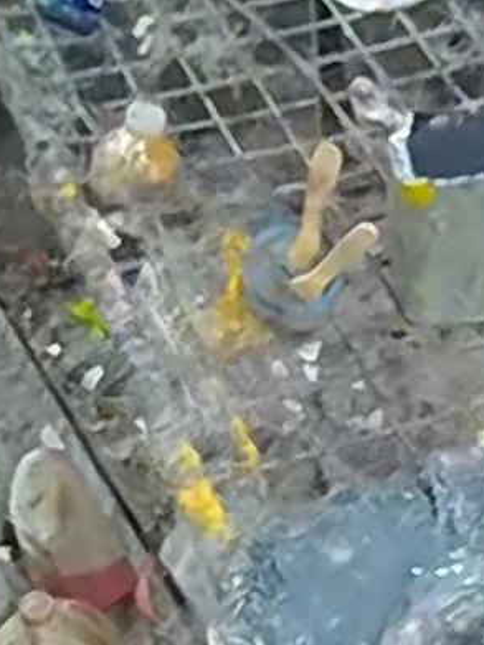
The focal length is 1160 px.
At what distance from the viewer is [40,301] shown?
190.4 cm

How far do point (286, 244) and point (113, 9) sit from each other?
1.337 feet

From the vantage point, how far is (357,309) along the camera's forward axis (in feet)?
2.991

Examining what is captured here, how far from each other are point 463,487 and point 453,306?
16.8 cm

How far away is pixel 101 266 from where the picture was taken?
0.938 meters

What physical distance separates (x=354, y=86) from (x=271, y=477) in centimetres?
45.6

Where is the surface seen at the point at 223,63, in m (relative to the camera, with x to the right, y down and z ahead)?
(-0.016, -0.248, 1.151)

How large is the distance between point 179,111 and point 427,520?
488mm

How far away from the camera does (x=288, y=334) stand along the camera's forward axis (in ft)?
2.879

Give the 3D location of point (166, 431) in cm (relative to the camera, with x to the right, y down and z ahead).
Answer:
(-5.4, 7.8, 82.6)

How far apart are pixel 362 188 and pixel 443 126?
19.8cm

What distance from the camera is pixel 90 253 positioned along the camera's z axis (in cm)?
94.7

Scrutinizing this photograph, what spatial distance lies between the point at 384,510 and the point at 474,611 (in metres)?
0.095

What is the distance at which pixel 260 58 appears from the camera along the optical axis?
1153 mm

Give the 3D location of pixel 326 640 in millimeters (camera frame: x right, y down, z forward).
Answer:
(50, 191, 682)

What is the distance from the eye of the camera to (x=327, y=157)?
2.845ft

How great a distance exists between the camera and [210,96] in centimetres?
111.8

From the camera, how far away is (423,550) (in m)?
0.752
